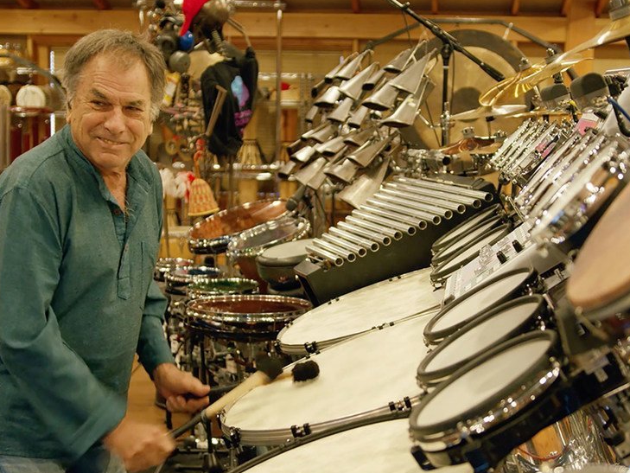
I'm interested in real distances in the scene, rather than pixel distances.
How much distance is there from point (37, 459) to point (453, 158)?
2.67 metres

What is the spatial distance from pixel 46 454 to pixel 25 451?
0.04m

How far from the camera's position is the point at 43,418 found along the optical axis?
188cm

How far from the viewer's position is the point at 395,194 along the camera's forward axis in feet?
13.2

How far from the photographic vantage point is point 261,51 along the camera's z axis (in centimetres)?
1015

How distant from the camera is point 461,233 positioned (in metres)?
3.21

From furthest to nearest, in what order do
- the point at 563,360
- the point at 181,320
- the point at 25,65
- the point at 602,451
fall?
the point at 25,65 > the point at 181,320 > the point at 602,451 > the point at 563,360

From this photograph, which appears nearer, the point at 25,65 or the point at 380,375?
the point at 380,375

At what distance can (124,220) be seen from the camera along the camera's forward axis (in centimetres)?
214

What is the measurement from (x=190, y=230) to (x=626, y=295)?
5.51 meters

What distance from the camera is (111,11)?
9.82m

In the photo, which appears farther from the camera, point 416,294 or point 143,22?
point 143,22

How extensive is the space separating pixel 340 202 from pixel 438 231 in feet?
20.5

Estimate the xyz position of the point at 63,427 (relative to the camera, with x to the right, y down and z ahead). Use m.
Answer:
(-0.53, 0.40, 1.89)

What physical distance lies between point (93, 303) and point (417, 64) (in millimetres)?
3281

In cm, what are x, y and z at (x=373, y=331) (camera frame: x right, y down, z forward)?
(17, 28, 256)

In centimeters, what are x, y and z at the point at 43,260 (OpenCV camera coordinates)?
(-57, 5, 187)

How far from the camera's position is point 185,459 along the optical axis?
4525 millimetres

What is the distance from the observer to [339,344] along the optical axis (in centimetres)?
259

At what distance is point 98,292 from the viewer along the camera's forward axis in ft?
6.70

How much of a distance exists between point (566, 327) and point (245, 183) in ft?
29.6

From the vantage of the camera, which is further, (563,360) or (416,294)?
(416,294)

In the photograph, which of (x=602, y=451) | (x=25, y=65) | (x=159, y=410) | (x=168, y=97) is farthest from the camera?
(x=25, y=65)
